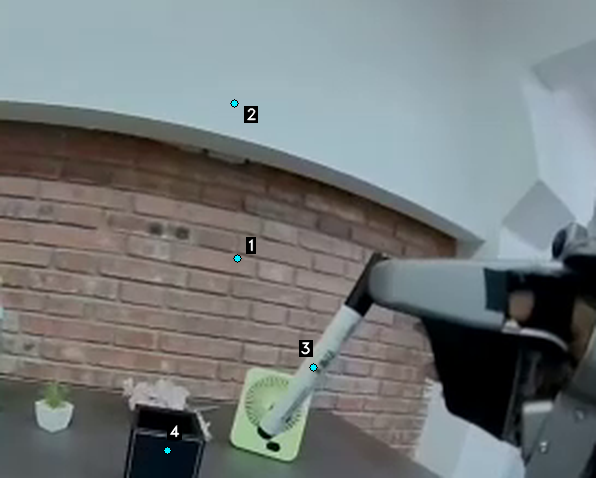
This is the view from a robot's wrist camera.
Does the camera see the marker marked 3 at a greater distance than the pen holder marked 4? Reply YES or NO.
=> NO
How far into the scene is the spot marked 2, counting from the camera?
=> 85.1 cm
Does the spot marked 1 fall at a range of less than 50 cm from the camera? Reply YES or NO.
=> NO
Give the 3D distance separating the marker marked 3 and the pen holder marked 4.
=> 22.9 cm
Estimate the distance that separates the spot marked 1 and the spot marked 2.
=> 40.5 cm
